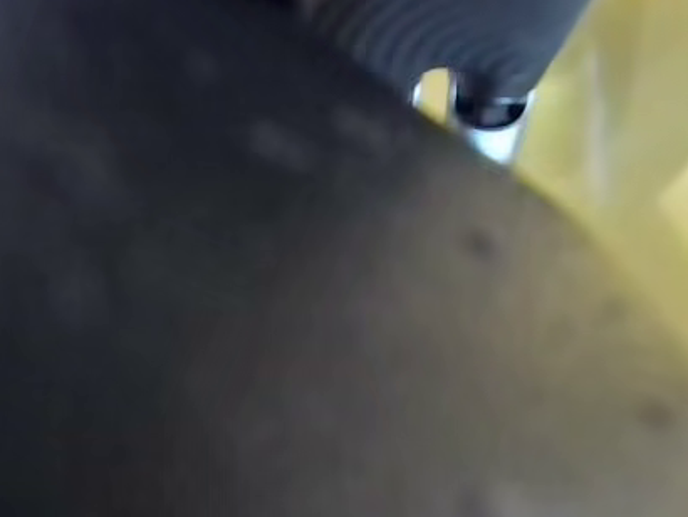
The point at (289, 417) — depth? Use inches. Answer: 1.6 in
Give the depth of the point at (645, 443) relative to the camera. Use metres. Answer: 0.052 m
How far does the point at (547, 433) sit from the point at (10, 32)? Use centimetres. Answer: 5.9 cm
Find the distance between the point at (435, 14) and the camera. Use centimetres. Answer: 6.8 cm
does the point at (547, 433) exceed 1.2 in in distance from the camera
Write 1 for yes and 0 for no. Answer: 1
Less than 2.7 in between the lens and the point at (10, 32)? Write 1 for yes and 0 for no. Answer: 1
